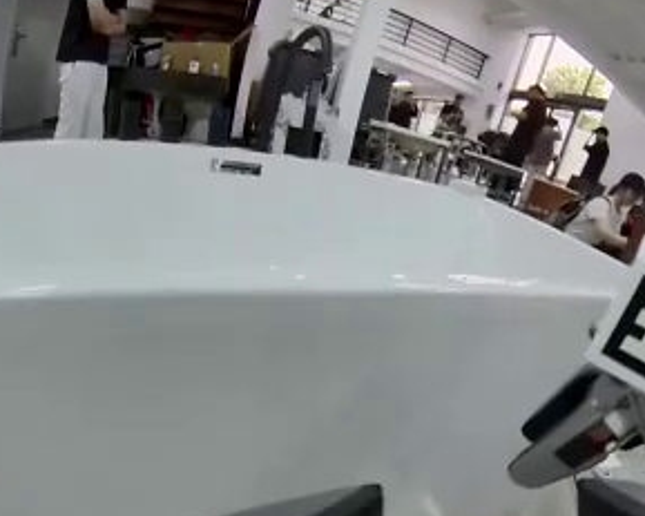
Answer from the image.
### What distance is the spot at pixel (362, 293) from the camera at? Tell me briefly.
Close to 221 millimetres.

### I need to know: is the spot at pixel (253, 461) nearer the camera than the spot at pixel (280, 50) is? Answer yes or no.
Yes.

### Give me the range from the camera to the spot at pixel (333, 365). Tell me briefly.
239 millimetres or so.

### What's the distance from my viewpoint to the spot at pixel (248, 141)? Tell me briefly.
The spot at pixel (248, 141) sits about 3350 millimetres away.

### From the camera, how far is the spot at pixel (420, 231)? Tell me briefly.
Around 936 millimetres.

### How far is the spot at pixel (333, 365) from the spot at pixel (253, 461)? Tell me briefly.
roughly 112 millimetres

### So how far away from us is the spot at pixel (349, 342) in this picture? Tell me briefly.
Somewhere near 234 millimetres.

